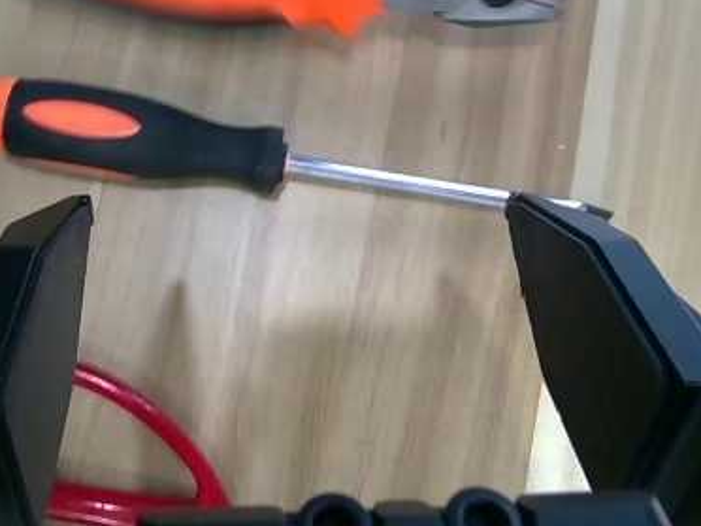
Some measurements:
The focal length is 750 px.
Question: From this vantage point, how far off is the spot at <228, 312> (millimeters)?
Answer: 217 mm

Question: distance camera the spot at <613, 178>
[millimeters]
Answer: 223 mm

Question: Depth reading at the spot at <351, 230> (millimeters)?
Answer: 220 mm

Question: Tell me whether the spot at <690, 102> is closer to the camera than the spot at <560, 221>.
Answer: no

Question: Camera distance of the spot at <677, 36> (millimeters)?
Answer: 228 mm

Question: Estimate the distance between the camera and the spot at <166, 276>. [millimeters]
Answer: 217 mm

